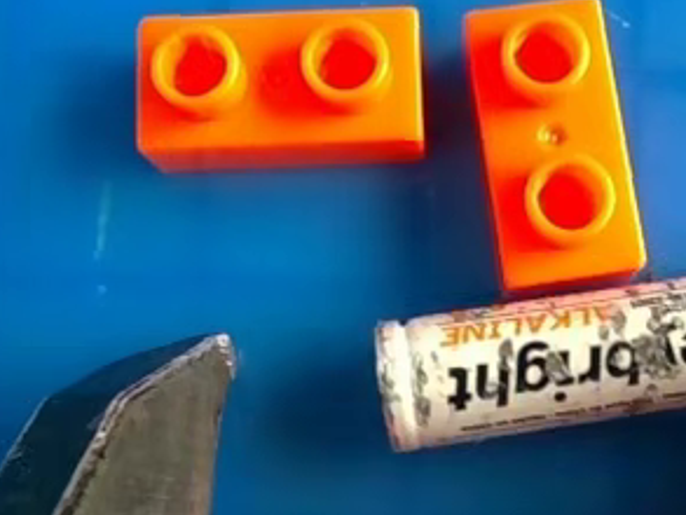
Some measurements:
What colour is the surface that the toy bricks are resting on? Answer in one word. Blue
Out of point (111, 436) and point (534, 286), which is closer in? Point (111, 436).
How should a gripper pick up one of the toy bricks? Close the jaws gently on its two long, flat sides and lift it straight up.
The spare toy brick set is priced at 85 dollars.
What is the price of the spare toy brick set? The spare toy brick set costs 85 dollars.
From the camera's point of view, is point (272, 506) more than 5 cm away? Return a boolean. True
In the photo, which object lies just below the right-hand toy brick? A worn battery
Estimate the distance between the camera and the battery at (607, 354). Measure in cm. 8.8 cm.
